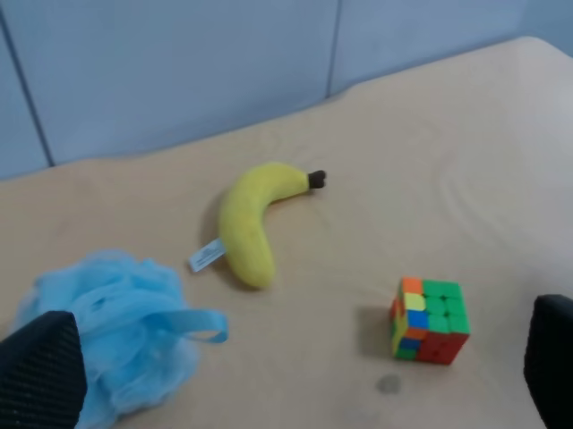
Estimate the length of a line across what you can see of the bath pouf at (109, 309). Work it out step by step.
True span ≈ 12.5 cm
Edges: (79, 263), (166, 396)
Span in the image = √((166 − 79)² + (396 − 263)²) = 159 px
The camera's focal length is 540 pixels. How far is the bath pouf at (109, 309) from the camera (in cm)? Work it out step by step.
Depth = focal length × true span ÷ span in the image = 540 × 12.5 ÷ 159 = 42.5 cm
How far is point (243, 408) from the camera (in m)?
0.472
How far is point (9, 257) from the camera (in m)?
0.555
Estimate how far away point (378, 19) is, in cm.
77.4
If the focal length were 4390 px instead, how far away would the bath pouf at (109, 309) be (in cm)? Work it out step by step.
Depth = focal length × true span ÷ span in the image = 4390 × 12.5 ÷ 159 = 345.1 cm
